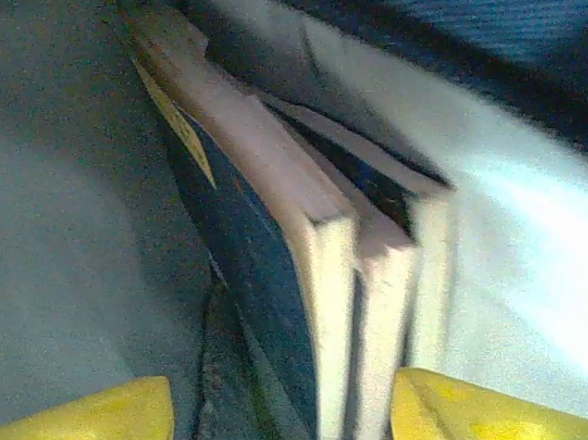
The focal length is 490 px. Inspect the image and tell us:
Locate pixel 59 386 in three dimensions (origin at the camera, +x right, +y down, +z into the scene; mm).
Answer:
(-98, 70, 202)

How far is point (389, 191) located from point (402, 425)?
6.2cm

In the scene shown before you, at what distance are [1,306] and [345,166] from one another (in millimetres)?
137

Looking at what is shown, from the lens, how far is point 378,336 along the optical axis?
139mm

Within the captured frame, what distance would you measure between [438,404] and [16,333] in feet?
0.549

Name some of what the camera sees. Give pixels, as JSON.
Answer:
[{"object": "thin dark-blue paperback books", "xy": [281, 190]}]

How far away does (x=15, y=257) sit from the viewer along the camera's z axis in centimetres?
18.4

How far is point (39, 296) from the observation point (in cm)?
19.5

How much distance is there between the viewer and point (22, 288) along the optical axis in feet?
0.612

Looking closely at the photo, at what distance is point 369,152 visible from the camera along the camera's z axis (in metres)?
0.139

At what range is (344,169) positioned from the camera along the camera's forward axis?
144 millimetres

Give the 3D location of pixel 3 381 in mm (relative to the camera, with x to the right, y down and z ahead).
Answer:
(-107, 60, 176)

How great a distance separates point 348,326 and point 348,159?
4.7 cm

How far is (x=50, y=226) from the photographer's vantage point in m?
0.201

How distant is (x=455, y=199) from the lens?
0.425 feet
